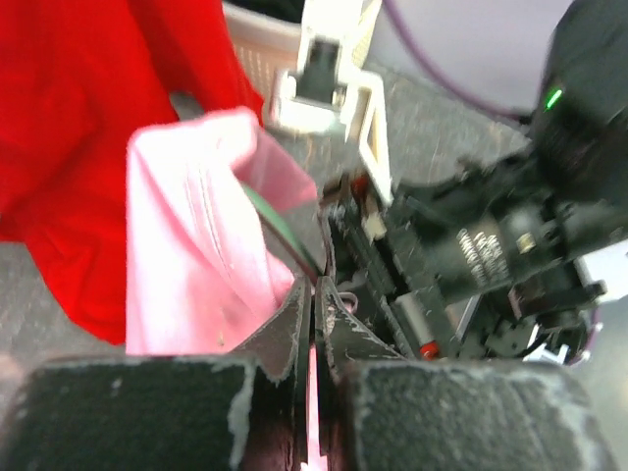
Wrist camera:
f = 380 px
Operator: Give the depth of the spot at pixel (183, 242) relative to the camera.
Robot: Around 142 millimetres.
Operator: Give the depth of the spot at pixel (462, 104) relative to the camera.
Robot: Around 612 millimetres.
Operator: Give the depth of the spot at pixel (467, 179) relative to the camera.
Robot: Around 172 millimetres.
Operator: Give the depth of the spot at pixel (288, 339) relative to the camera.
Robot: Around 86 millimetres.
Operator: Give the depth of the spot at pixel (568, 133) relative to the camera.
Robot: Around 115 millimetres.
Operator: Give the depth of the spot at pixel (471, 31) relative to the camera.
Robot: Around 557 millimetres.
